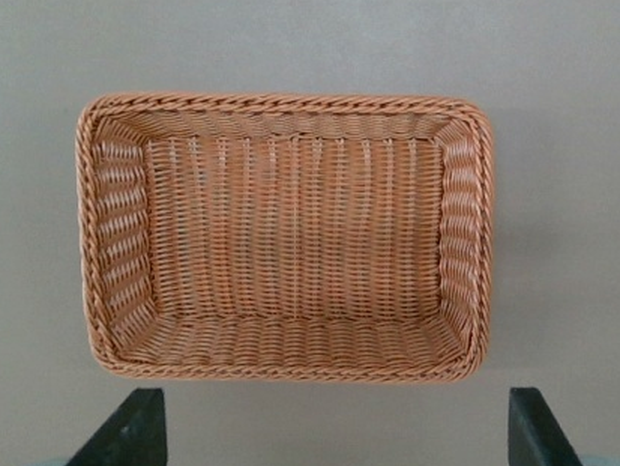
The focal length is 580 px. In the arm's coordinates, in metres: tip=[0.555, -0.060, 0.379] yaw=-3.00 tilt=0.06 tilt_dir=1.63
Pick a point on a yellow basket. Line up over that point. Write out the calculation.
Yellow basket: pixel (272, 235)
Spot straight below the gripper: (366, 190)
Offset right in the picture: about -0.088 m
Offset up in the picture: about -0.040 m
Picture right, in the arm's axes = (cos(yaw), sin(yaw)) = (cos(-3.00), sin(-3.00)) = (-0.990, -0.141)
Picture up, in the arm's axes = (-sin(yaw), cos(yaw)) = (0.141, -0.990)
Move = offset right * picture right + offset up * picture up = -0.088 * (-0.990, -0.141) + (-0.040) * (0.141, -0.990) = (0.081, 0.052) m
New position = tip + move = (0.555, -0.060) + (0.081, 0.052) = (0.636, -0.008) m
Distance to move = sqrt(0.081^2 + 0.052^2) = 0.096 m
Lined up before the move (within 0.02 m)? 0.096 >= 0.02, so no
